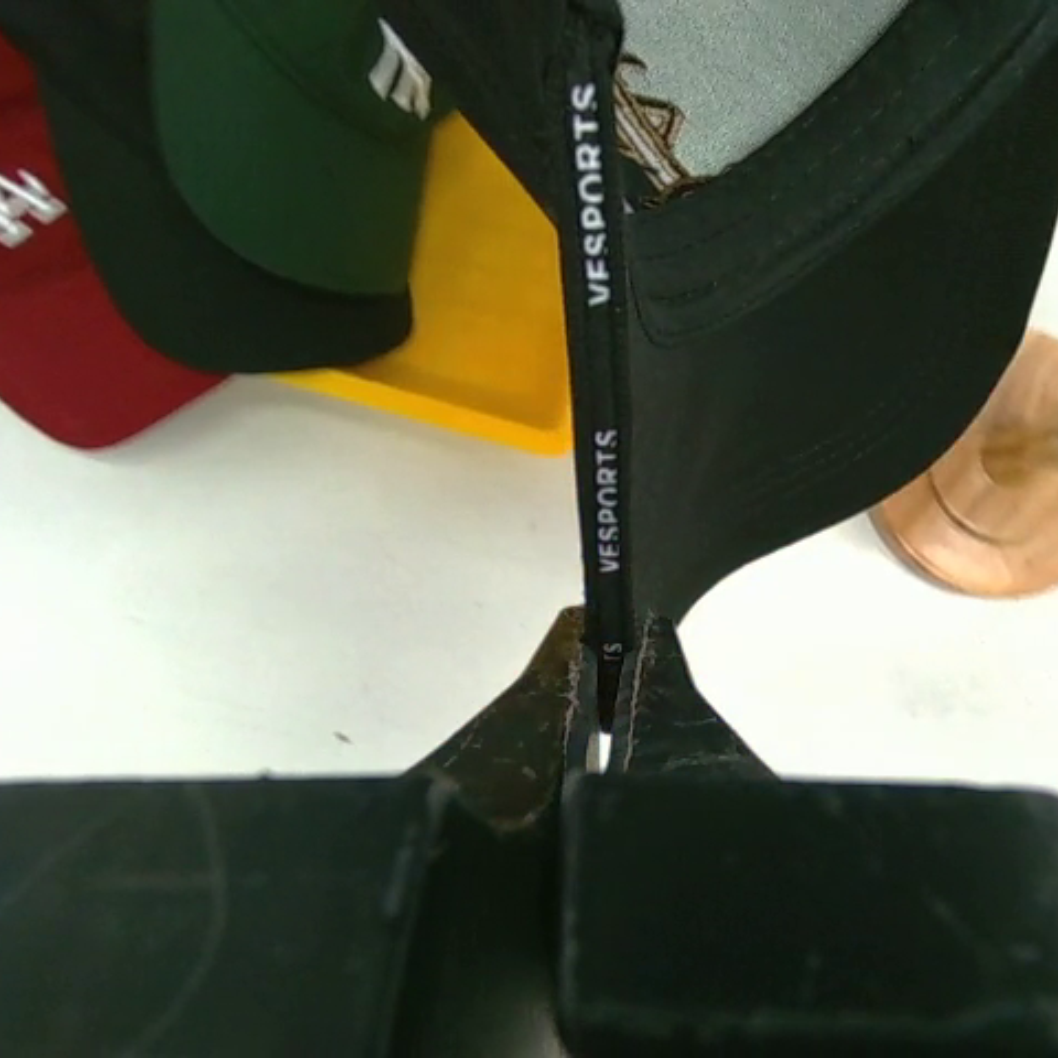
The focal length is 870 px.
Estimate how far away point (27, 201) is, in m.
0.355
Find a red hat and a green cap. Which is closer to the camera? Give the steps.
Red hat: at (51, 347), depth ≈ 39.1 cm
Green cap: at (298, 111), depth ≈ 35.4 cm
Comparison: 35.4 < 39.1
Answer: green cap
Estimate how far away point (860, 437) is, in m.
0.225
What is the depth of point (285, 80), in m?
0.345
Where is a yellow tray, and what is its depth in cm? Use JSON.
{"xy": [479, 369], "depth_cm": 47.7}
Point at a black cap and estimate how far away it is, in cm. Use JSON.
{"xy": [195, 298], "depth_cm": 37.6}
